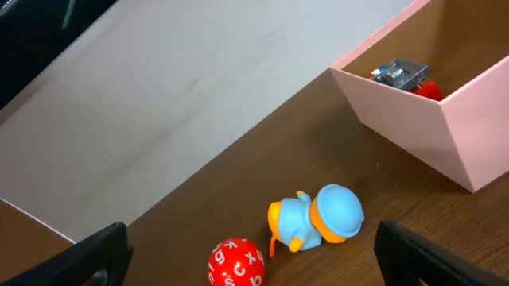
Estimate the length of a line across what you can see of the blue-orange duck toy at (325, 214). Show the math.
Physical size ≈ 10.1 cm
Edge pixels: (270, 227), (361, 207)
Apparent size = √((361 − 270)² + (227 − 207)²) = 93 px
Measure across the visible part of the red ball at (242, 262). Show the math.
Physical size ≈ 5.9 cm
Edge pixels: (208, 262), (263, 262)
Apparent size = 263 − 208 = 55 px
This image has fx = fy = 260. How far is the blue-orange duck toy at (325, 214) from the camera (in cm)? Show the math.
Depth = focal length × physical size ÷ apparent size = 260 × 10.1 ÷ 93 = 28.2 cm
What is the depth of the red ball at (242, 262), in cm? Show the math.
Depth = focal length × physical size ÷ apparent size = 260 × 5.9 ÷ 55 = 27.9 cm
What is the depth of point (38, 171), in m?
0.598
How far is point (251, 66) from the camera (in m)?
0.582
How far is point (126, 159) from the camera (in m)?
0.621
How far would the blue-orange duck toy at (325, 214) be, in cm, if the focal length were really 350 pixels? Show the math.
Depth = focal length × physical size ÷ apparent size = 350 × 10.1 ÷ 93 = 38.0 cm
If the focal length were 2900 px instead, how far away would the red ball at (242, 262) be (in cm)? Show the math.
Depth = focal length × physical size ÷ apparent size = 2900 × 5.9 ÷ 55 = 311.1 cm
